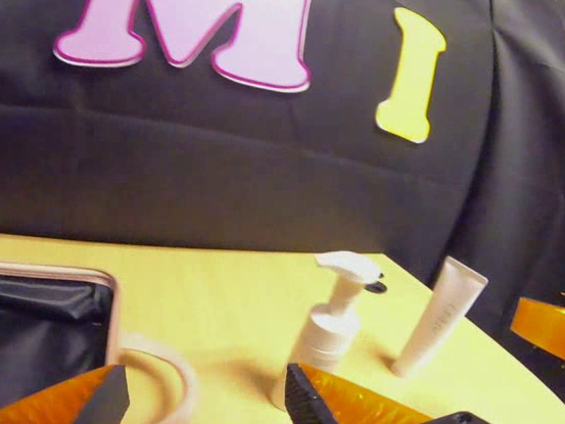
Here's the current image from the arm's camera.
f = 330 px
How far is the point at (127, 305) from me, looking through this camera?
Maybe 36.8 cm.

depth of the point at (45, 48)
I'd say 28.3 cm.

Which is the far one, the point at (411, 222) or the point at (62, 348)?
the point at (411, 222)

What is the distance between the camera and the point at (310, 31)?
Roughly 43.0 cm.

